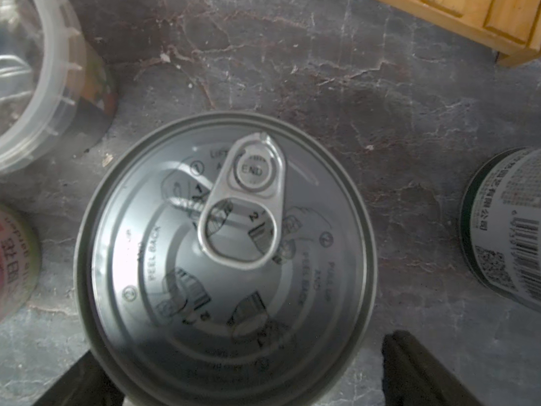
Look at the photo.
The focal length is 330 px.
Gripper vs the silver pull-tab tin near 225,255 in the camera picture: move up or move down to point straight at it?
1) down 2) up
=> 2
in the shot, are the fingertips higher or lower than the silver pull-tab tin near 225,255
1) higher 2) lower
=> 2
